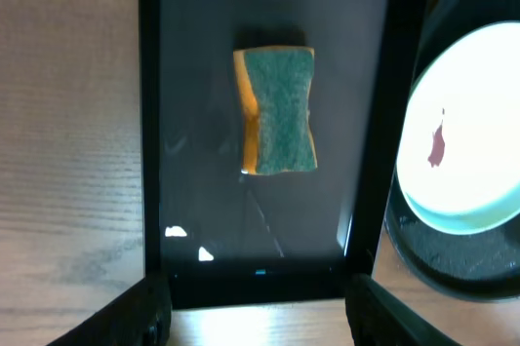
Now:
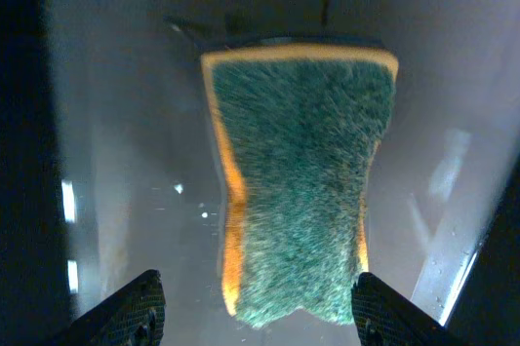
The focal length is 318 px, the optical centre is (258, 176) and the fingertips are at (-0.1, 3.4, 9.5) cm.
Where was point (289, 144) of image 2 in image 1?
[275, 85]
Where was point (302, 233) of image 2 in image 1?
[284, 125]
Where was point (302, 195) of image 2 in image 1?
[282, 108]
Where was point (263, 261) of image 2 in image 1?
[269, 138]
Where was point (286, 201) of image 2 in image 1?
[276, 110]
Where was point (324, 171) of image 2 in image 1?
[290, 95]
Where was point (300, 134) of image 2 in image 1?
[279, 81]
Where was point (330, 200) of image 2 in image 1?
[294, 108]
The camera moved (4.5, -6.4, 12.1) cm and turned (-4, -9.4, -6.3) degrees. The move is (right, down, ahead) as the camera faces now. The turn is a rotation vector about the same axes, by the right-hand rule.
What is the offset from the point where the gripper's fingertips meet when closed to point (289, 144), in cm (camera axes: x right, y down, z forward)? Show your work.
Match in image 1: (275, 85)
Lens distortion: small
Without the rotation = (275, 85) rotated by (4, 9.4, 6.3) degrees = (341, 63)
Disparity in y = 63 - 144 = -81 px
Pixels from centre = 63 - 176 = -113 px
Depth = (focal length * move down - pixels from centre * move ahead) / disparity = (318 * (-6.4) - (-113) * 12.1) / (-81) = (-2035.2 - (-1367.3)) / (-81) = -667.9 / (-81) = 8.2 cm
Right of the camera = (x - centre x) * depth / focal length = (289 - 258) * 8.2 / 318 = 0.8 cm
Down from the camera = (y - centre y) * depth / focal length = (144 - 176) * 8.2 / 318 = -0.8 cm
From the fingertips = (right, down, depth) - fingertips = (0.8, -0.8, 8.2) - (-0.1, 3.4, 9.5) = (0.9, -4.2, -1.3) cm
Would closing now pinch that exact spot? no
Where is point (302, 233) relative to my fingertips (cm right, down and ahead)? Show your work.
Match in image 1: (284, 125)
Lens distortion: small
Without the rotation = (284, 125) rotated by (4, 9.4, 6.3) degrees = (345, 106)
Disparity in y = 106 - 233 = -127 px
Pixels from centre = 106 - 176 = -70 px
Depth = (focal length * move down - pixels from centre * move ahead) / disparity = (318 * (-6.4) - (-70) * 12.1) / (-127) = (-2035.2 - (-847)) / (-127) = -1188.2 / (-127) = 9.4 cm
Right of the camera = (x - centre x) * depth / focal length = (302 - 258) * 9.4 / 318 = 1.3 cm
Down from the camera = (y - centre y) * depth / focal length = (233 - 176) * 9.4 / 318 = 1.7 cm
From the fingertips = (right, down, depth) - fingertips = (1.3, 1.7, 9.4) - (-0.1, 3.4, 9.5) = (1.4, -1.7, -0.1) cm
Would closing now pinch that exact spot? maybe
